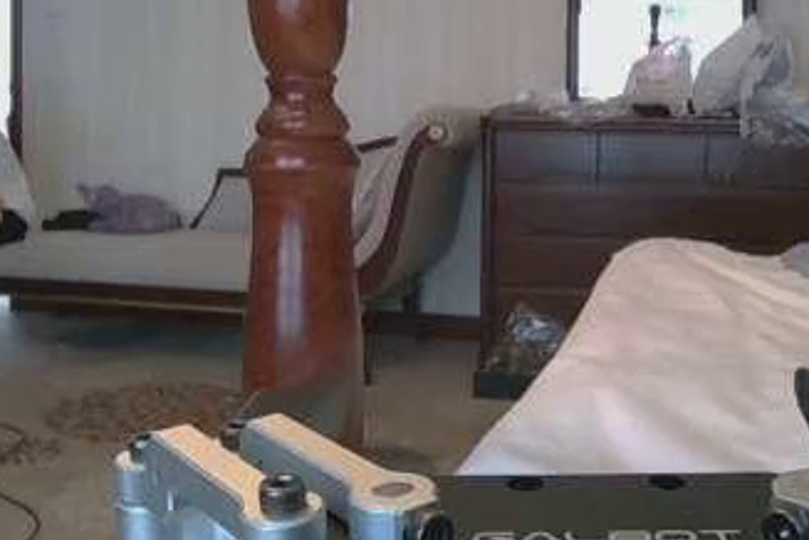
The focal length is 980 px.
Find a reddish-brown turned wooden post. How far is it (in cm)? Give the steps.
Position in the image: (298, 3)
Edge pixels: (248, 1), (347, 0)
Apparent span = sqrt((347 - 248)^2 + (1 - 0)^2) = 99 px
True span: about 7.6 cm
Distance from the camera = focal length * true span / apparent span = 980 * 7.6 / 99 = 75.2 cm
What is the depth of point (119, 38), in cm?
409.0
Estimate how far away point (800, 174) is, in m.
3.164
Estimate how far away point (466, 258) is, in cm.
385.1
